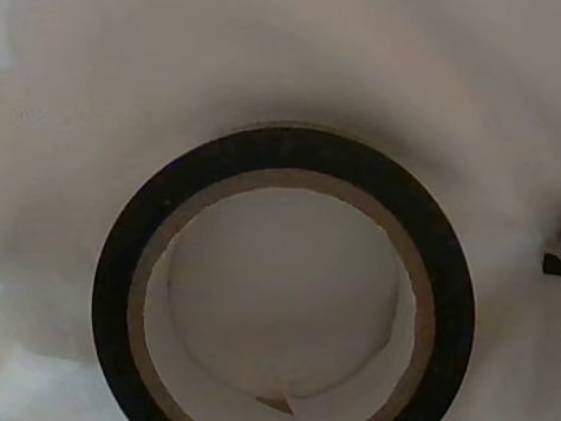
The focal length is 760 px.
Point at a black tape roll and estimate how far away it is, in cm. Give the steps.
Position in the image: (289, 157)
Edge pixels: (104, 372), (462, 252)
Size in the image = √((462 - 104)² + (372 - 252)²) = 378 px
Physical size ≈ 5.3 cm
Depth = focal length × physical size / size in the image = 760 × 5.3 / 378 = 10.7 cm
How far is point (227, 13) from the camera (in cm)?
11.3
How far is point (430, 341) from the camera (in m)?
0.100
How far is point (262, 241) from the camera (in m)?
0.118
